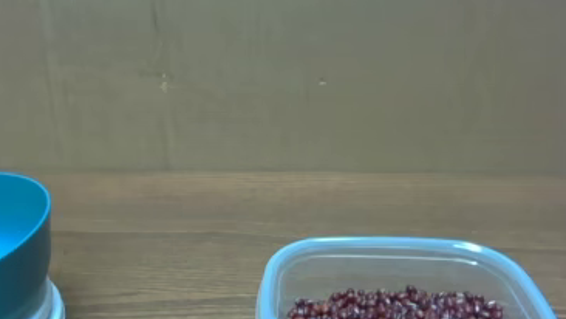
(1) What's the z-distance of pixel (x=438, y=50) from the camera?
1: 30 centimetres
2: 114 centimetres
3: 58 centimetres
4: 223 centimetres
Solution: 3: 58 centimetres
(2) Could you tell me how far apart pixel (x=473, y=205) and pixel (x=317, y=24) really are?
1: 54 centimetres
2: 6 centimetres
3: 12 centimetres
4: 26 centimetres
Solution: 4: 26 centimetres
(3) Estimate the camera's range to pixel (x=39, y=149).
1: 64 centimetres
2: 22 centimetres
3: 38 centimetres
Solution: 1: 64 centimetres
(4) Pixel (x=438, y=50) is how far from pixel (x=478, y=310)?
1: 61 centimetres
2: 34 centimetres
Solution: 2: 34 centimetres
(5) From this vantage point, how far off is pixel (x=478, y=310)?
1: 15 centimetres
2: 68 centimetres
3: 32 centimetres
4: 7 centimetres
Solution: 3: 32 centimetres
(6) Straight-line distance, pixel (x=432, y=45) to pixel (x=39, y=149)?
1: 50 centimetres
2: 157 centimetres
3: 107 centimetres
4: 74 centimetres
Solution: 1: 50 centimetres
